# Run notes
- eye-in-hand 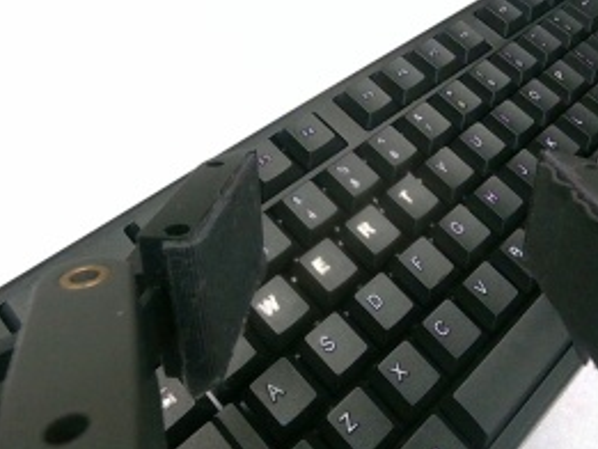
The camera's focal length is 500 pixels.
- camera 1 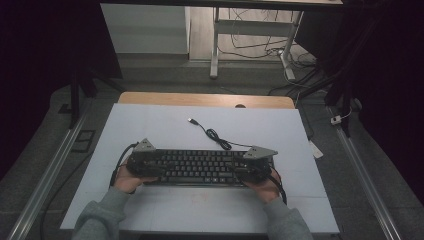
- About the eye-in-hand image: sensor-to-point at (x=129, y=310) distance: 7.1 cm
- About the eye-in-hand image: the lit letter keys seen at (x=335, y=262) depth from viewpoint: 14.7 cm
